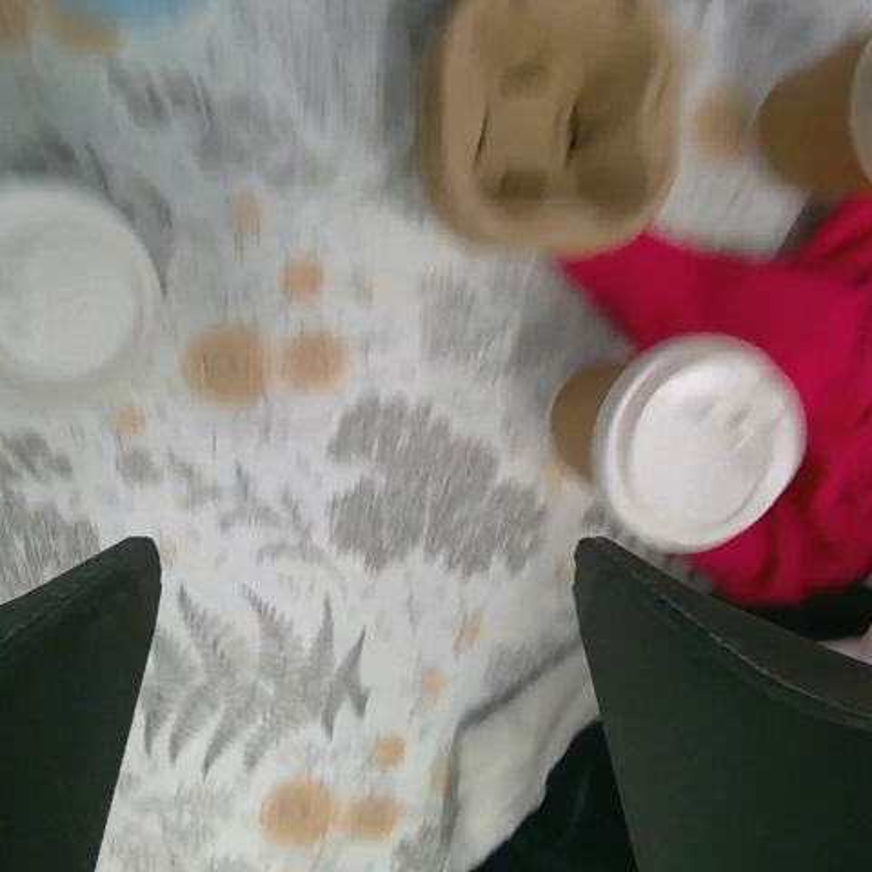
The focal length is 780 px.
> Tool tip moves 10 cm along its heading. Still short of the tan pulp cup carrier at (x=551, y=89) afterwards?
Yes.
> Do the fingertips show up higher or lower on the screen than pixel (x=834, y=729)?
The fingertips are higher in the photo.
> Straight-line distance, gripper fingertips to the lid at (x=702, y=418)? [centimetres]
Approximately 22.1 cm.
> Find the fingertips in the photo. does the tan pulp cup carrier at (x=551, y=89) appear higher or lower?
In the photo, the tan pulp cup carrier at (x=551, y=89) appears higher than the fingertips.
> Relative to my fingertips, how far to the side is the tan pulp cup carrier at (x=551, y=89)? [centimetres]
7.8 cm right, roughly.
